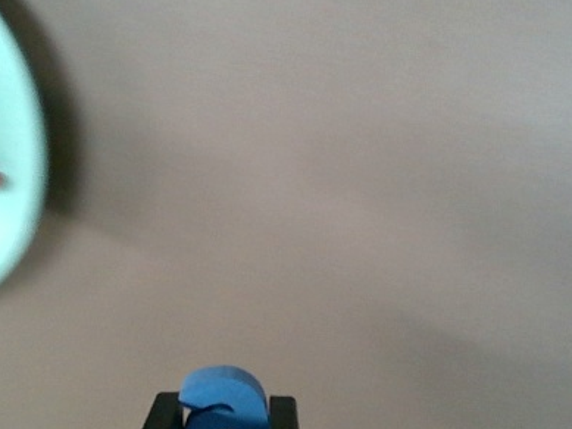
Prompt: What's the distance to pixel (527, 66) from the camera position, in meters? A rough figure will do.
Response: Approximately 0.25 meters.

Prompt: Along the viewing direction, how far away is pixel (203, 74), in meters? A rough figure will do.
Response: Approximately 0.27 meters.

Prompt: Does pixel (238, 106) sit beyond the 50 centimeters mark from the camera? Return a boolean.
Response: False

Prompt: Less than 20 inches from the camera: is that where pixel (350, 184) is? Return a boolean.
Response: True

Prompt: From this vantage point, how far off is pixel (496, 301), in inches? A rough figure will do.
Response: Approximately 11 inches.

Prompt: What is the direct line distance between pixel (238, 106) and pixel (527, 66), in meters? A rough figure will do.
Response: Approximately 0.13 meters.

